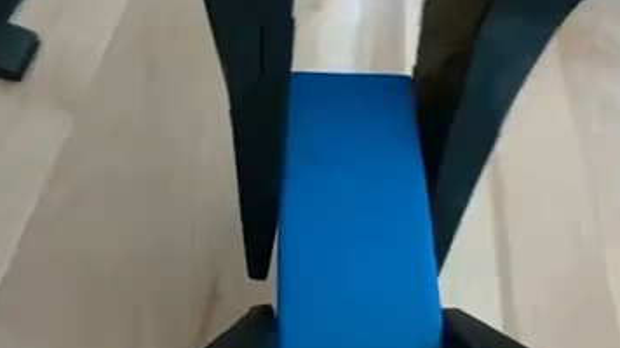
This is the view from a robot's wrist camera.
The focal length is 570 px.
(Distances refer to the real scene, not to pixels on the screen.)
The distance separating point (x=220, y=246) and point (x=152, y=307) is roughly 34 mm.
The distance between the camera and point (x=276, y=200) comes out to 114 mm.
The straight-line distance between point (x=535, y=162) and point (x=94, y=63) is 208 mm.
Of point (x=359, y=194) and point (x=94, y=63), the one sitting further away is point (x=94, y=63).
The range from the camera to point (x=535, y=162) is 275 mm.
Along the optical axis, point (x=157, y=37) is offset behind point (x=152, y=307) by 80 mm.
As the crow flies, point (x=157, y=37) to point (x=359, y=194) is 189 mm.
